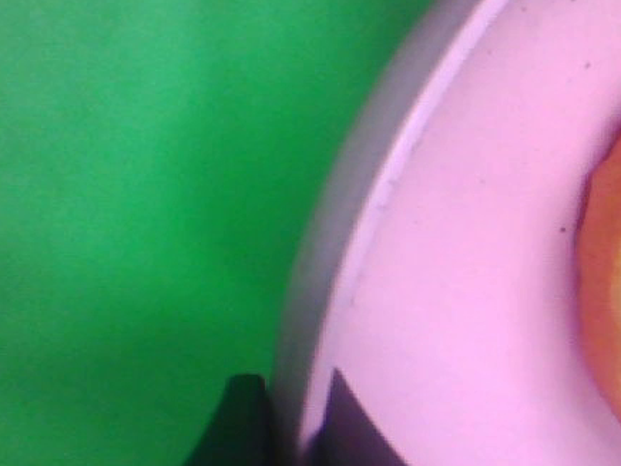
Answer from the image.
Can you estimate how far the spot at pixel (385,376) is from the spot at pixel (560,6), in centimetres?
6.7 centimetres

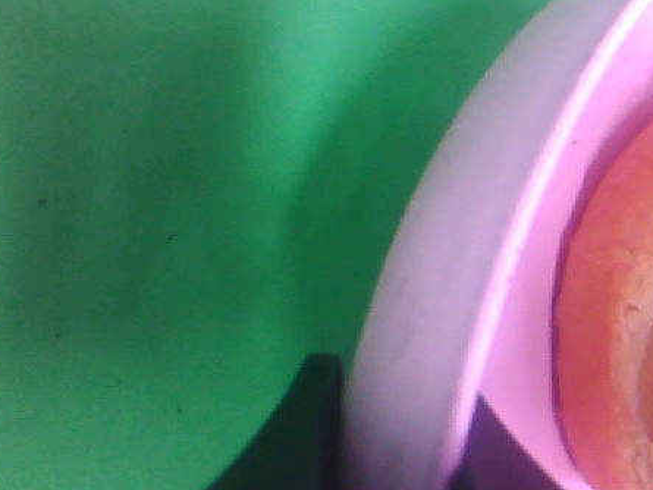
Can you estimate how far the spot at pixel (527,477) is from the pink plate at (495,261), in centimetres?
2.5 centimetres

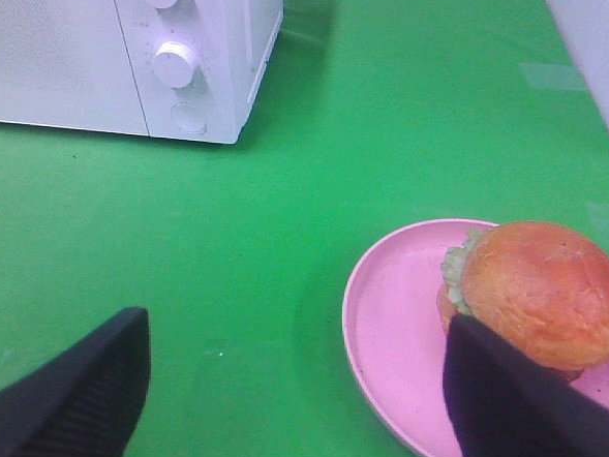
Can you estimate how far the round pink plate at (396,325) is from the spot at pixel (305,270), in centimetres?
8.8 centimetres

